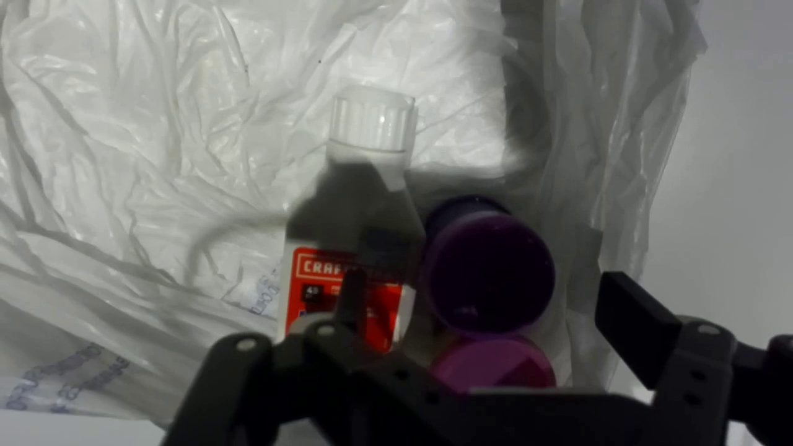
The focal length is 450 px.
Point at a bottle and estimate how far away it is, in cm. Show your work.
Position in the image: (354, 227)
Edge pixels: (293, 208), (422, 225)
Size in pixels = √((422 − 293)² + (225 − 208)²) = 130 px
True size ≈ 5.8 cm
Distance = focal length × true size / size in pixels = 450 × 5.8 / 130 = 20.1 cm
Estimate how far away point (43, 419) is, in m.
0.254
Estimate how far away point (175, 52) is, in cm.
18.3
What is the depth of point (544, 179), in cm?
19.8
